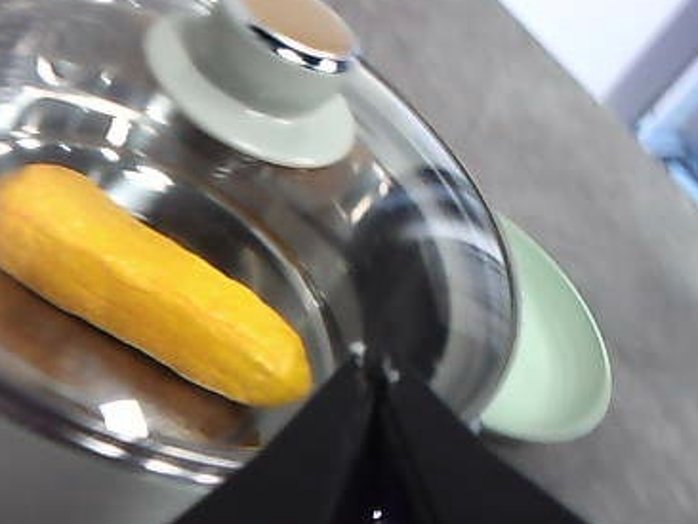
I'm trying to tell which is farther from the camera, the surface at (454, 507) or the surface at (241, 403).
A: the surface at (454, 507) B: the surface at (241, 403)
B
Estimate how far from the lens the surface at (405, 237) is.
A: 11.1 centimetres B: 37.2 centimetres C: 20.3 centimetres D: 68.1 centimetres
B
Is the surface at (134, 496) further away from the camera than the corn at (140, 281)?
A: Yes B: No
B
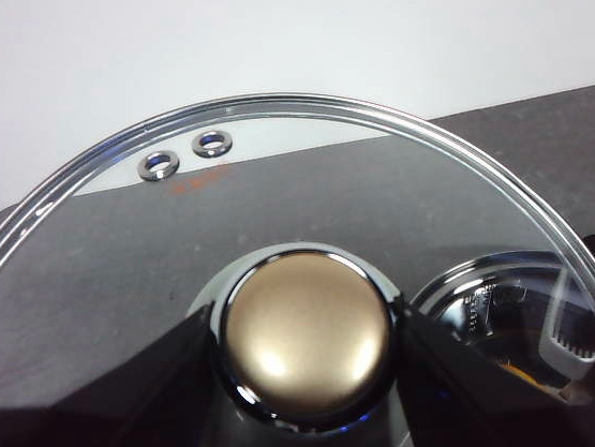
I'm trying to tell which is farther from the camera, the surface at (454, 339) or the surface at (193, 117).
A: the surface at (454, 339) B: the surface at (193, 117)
B
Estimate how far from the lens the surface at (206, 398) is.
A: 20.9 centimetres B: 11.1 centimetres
B
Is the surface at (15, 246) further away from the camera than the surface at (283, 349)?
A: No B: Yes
B
